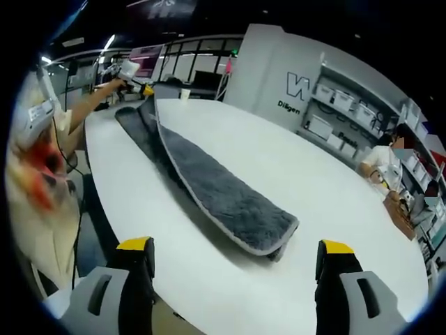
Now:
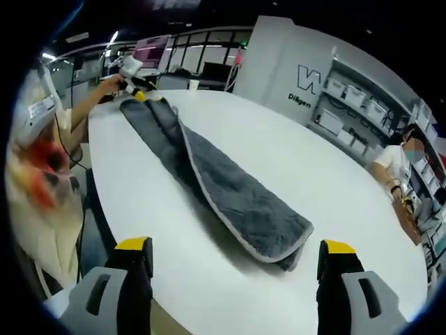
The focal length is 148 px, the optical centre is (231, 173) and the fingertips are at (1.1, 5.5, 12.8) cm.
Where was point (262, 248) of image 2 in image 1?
[254, 243]
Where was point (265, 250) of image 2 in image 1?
[257, 244]
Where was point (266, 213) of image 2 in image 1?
[253, 211]
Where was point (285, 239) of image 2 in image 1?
[273, 233]
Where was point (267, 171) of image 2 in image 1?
[255, 175]
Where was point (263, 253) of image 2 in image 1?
[256, 247]
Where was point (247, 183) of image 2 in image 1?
[234, 185]
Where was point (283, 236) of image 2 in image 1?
[272, 230]
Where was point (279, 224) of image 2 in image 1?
[266, 220]
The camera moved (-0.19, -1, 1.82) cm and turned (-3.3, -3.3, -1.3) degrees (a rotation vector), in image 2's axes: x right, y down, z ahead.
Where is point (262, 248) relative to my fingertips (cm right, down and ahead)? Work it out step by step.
Match in image 1: (254, 243)
Lens distortion: too large to triangulate
Estimated depth ≈ 14.9 cm
Right of the camera ≈ 3.5 cm
Down from the camera ≈ 8.4 cm
Offset = (right, down, depth) - fingertips = (3.5, 8.4, 14.9) - (1.1, 5.5, 12.8) = (2.4, 2.9, 2.1) cm
Between the fingers? no
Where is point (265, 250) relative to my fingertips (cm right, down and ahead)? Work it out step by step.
Match in image 1: (257, 244)
Lens distortion: too large to triangulate
Estimated depth ≈ 14.7 cm
Right of the camera ≈ 3.9 cm
Down from the camera ≈ 8.5 cm
Offset = (right, down, depth) - fingertips = (3.9, 8.5, 14.7) - (1.1, 5.5, 12.8) = (2.8, 3.0, 1.9) cm
Between the fingers? no
